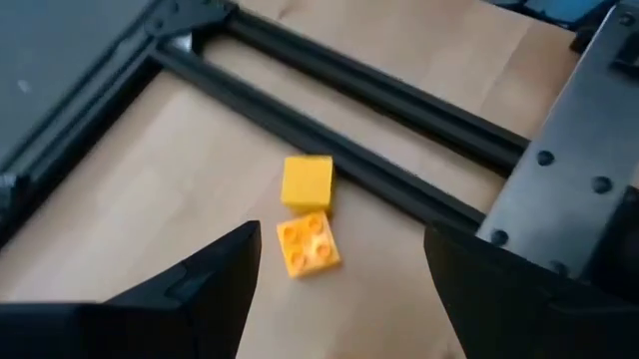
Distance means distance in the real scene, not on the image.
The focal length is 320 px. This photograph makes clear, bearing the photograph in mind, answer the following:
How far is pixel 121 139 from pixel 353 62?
0.663 ft

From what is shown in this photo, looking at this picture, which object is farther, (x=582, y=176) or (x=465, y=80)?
(x=465, y=80)

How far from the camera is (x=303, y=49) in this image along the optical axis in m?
0.255

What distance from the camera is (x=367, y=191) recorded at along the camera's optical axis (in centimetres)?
22.4

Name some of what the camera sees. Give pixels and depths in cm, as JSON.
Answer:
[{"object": "orange studded block", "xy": [311, 245], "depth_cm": 19.7}, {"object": "yellow cube", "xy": [307, 183], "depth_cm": 20.0}, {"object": "black frame rail", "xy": [329, 74], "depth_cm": 24.3}]

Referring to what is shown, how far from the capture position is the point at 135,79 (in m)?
0.275

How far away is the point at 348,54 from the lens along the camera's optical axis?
0.837ft

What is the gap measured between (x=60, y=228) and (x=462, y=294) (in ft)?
0.958

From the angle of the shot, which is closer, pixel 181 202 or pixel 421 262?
pixel 421 262

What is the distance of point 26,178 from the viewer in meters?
0.242

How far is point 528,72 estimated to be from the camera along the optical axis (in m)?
0.228

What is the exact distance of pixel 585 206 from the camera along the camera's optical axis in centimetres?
17.3

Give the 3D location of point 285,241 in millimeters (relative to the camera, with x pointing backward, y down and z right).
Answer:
(-200, 38, -22)

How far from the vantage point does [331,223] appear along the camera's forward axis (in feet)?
0.725

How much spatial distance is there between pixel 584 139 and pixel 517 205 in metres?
0.056

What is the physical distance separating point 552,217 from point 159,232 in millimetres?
255

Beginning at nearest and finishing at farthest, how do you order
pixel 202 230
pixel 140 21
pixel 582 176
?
pixel 582 176 → pixel 202 230 → pixel 140 21

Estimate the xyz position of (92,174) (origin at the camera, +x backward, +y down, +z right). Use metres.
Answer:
(-0.262, -0.005, -0.187)
